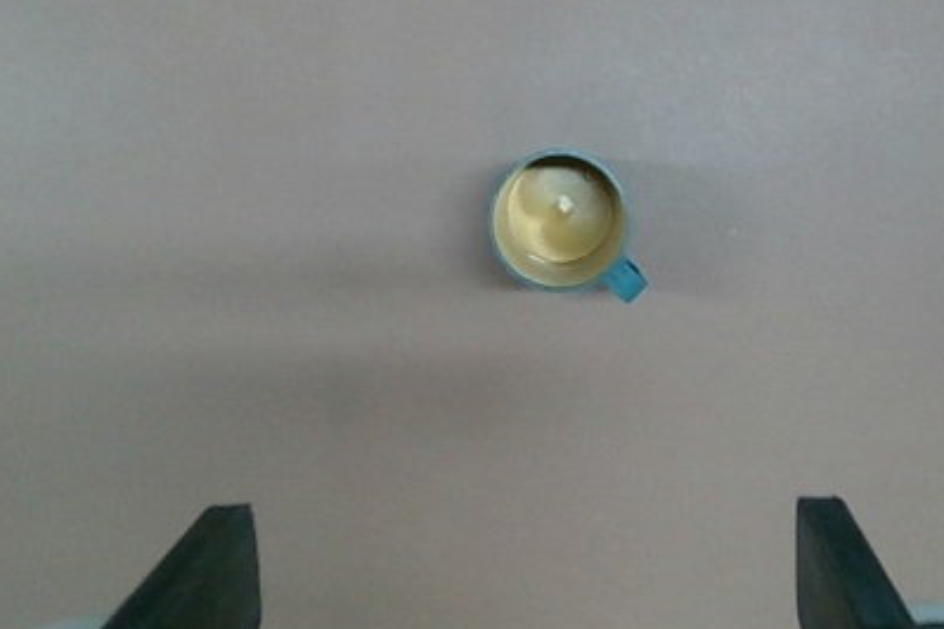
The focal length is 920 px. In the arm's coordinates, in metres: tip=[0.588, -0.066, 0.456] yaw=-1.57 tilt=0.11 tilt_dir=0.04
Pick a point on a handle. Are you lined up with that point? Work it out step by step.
Handle: at (621, 275)
Spot straight below the gripper: (569, 266)
Gap right in the picture ≈ 0.034 m
Gap up in the picture ≈ -0.006 m
Picture right, in the arm's axes = (cos(yaw), sin(yaw)) = (cos(-1.57), sin(-1.57)) = (0.001, -1.000)
Picture up, in the arm's axes = (-sin(yaw), cos(yaw)) = (1.000, 0.001)
Move = gap right × picture right + gap up × picture up = 0.034 × (0.001, -1.000) + (-0.006) × (1.000, 0.001) = (-0.006, -0.034) m
New position = tip + move = (0.588, -0.066) + (-0.006, -0.034) = (0.582, -0.100) m
Distance to move = √((-0.006)² + (-0.034)²) = 0.035 m
Lined up (within 0.02 m)? 0.035 ≥ 0.02, so no
